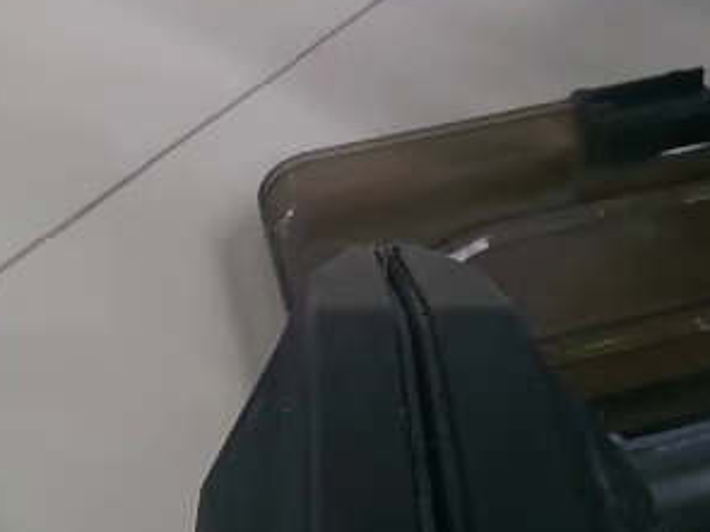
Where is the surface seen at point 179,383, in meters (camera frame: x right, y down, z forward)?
(-0.035, 0.023, 0.189)

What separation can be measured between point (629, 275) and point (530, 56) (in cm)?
8.3

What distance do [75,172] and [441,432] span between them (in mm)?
190

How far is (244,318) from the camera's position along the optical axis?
200mm

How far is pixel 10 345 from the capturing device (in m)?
0.198

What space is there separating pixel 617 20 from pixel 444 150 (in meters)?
0.083

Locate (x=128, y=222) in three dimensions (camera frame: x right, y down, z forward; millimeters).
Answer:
(-53, -10, 221)

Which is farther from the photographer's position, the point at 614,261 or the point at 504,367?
the point at 614,261

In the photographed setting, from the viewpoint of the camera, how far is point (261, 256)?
212 millimetres

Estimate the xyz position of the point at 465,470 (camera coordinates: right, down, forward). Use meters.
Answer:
(0.007, 0.013, 0.063)

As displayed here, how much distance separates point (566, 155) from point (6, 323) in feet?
0.427

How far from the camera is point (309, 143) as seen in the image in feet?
0.780

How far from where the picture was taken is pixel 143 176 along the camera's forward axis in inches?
9.17

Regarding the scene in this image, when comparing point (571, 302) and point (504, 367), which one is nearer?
point (504, 367)

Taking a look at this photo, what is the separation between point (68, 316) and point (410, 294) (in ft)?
0.465

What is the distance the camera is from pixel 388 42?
267 mm

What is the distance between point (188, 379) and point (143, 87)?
103 mm

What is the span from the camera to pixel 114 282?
0.209 meters

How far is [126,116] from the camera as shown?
25.0 centimetres

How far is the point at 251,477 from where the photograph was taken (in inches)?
2.61
